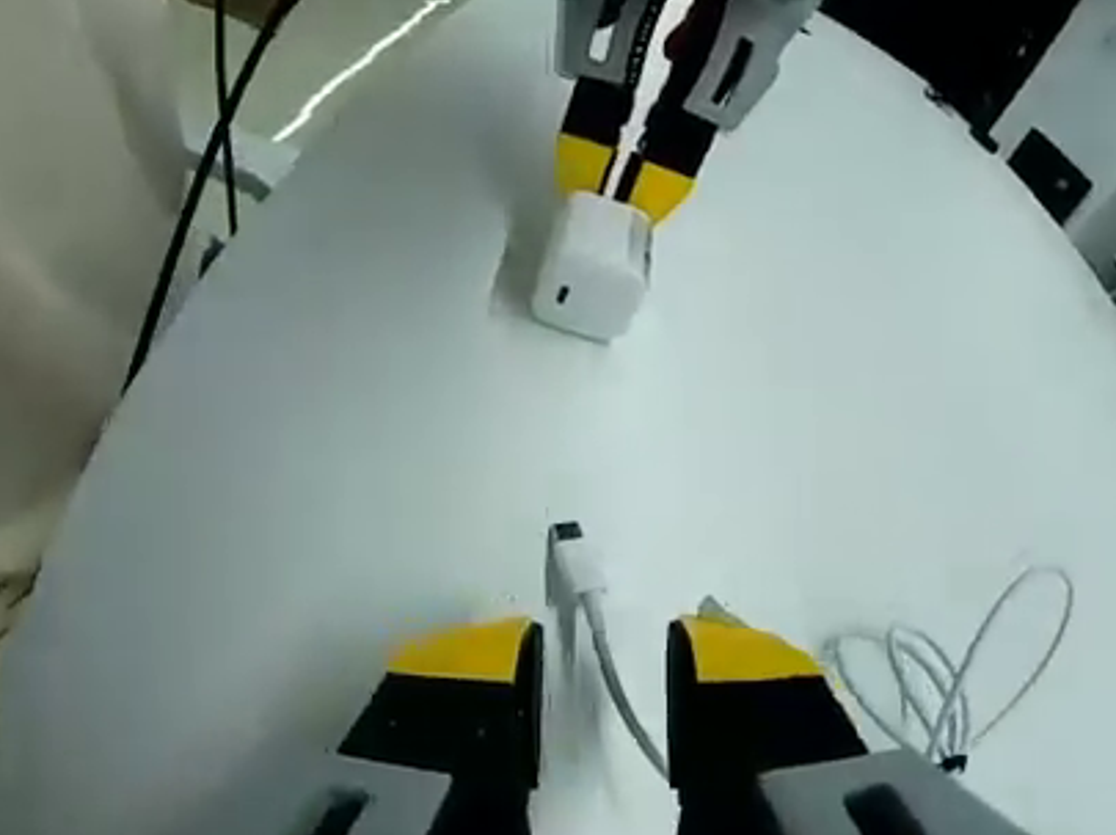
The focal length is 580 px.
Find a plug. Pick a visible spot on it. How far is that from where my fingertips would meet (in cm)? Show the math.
Where the fingertips would meet: at (647, 571), depth ~ 12.8 cm
Plug: at (596, 268), depth ~ 18.8 cm
Forward = object depth - fingertip depth = 18.8 - 12.8 = 6.0 cm
Right of the fingertips ~ -1.2 cm
Down from the fingertips ~ -7.7 cm
Distance = sqrt(forward**2 + right**2 + down**2) = sqrt(6.0**2 + (-1.2)**2 + (-7.7)**2) = 9.8 cm
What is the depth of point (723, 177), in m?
0.34
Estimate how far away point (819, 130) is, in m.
0.52
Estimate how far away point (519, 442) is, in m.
0.17
